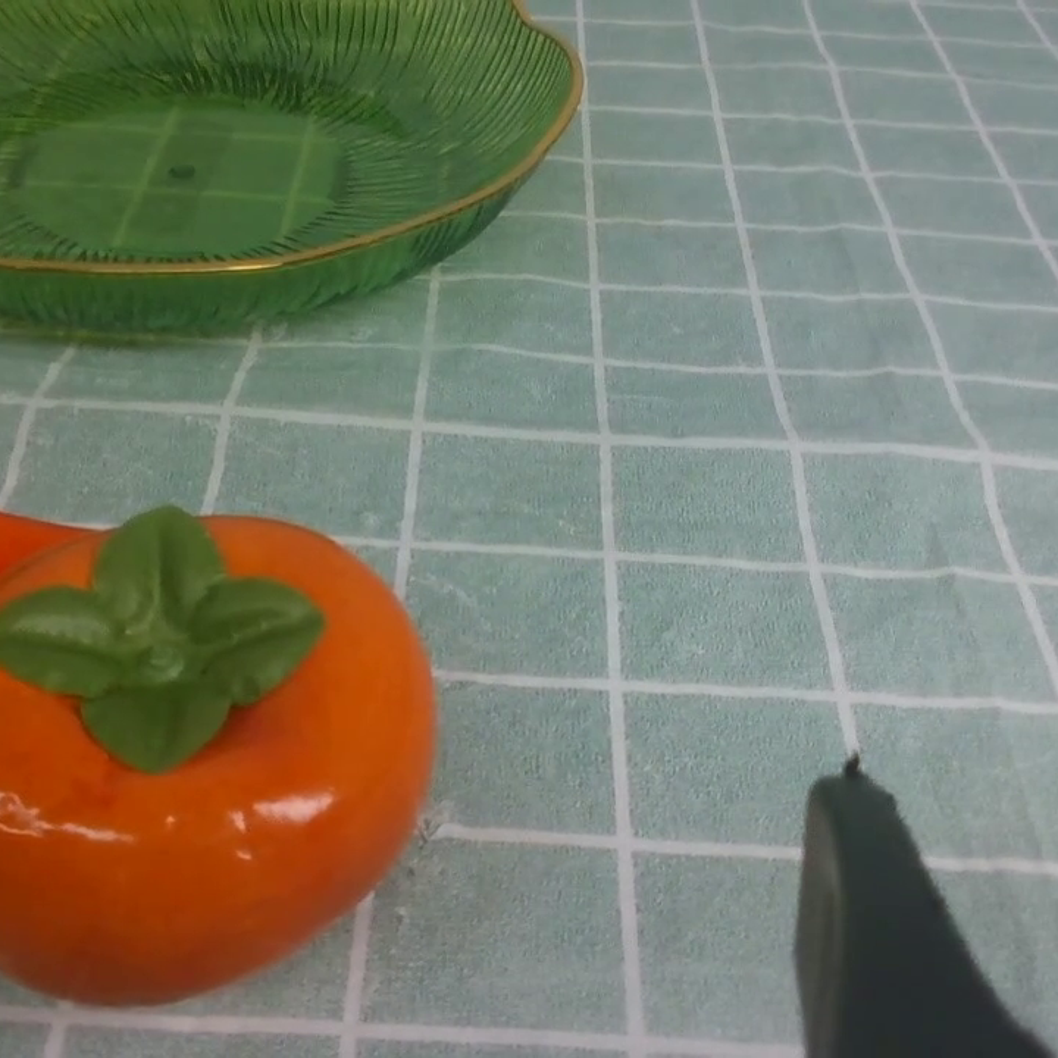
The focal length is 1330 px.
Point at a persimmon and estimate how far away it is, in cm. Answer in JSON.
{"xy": [157, 778], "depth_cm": 19.4}
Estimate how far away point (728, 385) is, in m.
0.36
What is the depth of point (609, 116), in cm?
47.9
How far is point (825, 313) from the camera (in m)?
0.39
